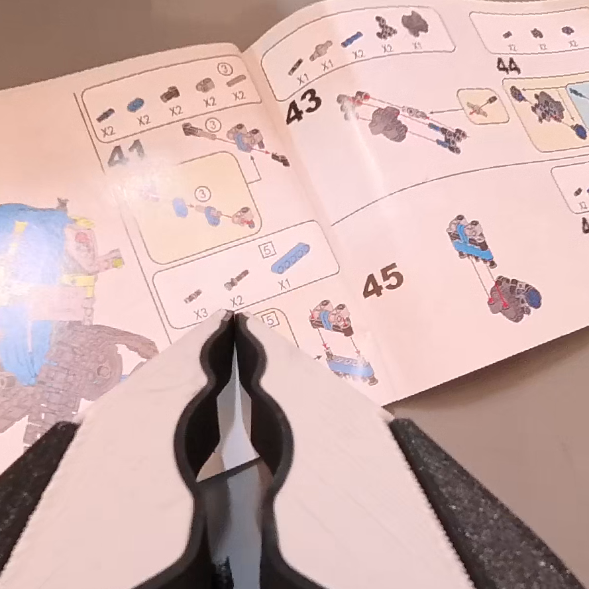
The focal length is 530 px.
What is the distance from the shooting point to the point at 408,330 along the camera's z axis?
6.46 inches

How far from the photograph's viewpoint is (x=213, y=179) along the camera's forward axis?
170 millimetres

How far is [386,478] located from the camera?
0.270ft

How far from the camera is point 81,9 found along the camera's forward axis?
184 millimetres

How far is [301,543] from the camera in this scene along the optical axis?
0.069m

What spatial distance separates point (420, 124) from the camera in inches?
7.35

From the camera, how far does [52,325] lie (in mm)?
141

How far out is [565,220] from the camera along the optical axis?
0.198m

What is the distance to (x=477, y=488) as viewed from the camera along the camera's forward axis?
8.1 centimetres
